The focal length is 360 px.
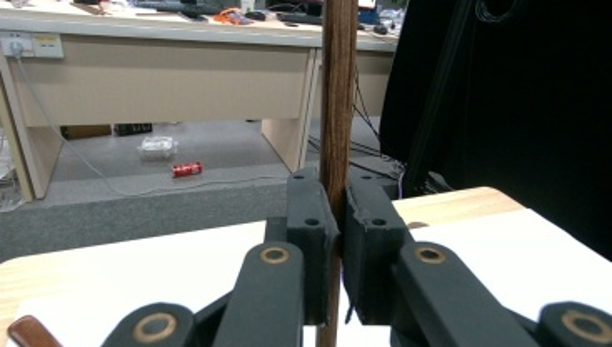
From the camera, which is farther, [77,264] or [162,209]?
[162,209]

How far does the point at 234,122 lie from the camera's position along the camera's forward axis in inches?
98.53

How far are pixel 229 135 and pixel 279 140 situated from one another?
14.82 inches

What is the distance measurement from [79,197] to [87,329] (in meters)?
1.45

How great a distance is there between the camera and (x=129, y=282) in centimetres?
37.4

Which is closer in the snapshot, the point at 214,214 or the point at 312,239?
the point at 312,239

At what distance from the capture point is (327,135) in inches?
3.78

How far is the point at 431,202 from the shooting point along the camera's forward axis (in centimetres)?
63.6

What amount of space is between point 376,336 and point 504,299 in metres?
0.18

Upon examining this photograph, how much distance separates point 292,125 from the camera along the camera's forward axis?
1.93 meters

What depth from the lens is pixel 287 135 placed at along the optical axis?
201.4 centimetres

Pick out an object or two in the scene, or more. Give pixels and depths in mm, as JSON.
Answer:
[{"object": "handle", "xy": [336, 97], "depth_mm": 93}]

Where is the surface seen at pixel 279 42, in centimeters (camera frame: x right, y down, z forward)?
(-11.4, -55.4, 152.4)

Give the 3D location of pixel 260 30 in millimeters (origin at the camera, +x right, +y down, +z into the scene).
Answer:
(-188, -593, 1496)

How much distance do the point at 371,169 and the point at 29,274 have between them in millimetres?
1888

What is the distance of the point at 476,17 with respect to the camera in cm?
136.2

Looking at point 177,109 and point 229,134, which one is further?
point 229,134

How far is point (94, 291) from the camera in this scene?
0.36 metres
